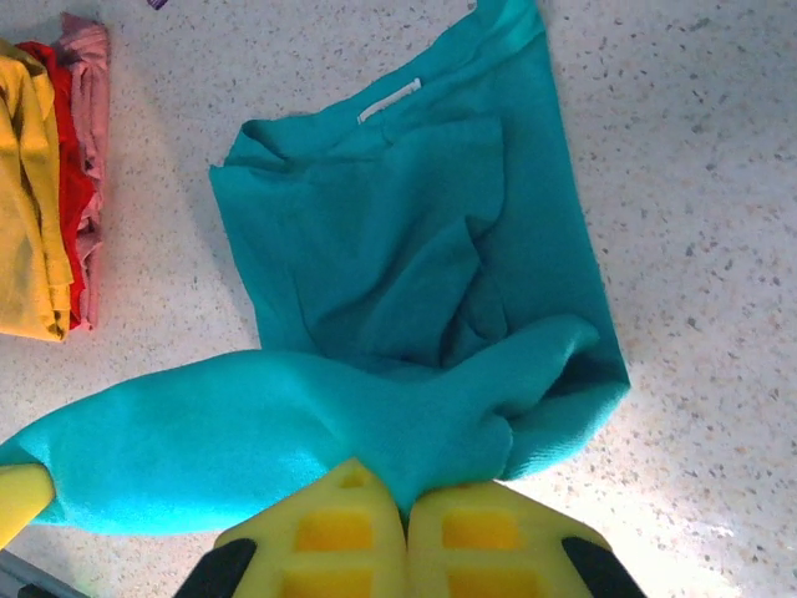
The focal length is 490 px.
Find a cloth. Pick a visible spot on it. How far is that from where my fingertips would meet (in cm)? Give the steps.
Where the fingertips would meet: at (407, 485), depth ≈ 9.3 cm
Cloth: at (34, 262), depth ≈ 35.6 cm
Ahead = object depth - fingertip depth = 35.6 - 9.3 = 26.3 cm
Right of the fingertips ≈ -27.1 cm
Down from the fingertips ≈ -6.5 cm
Total distance = sqrt(ahead^2 + right^2 + down^2) = sqrt(26.3^2 + (-27.1)^2 + (-6.5)^2) = 38.3 cm
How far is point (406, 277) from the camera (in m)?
0.26
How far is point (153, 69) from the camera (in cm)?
37.0
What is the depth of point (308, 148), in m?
0.30
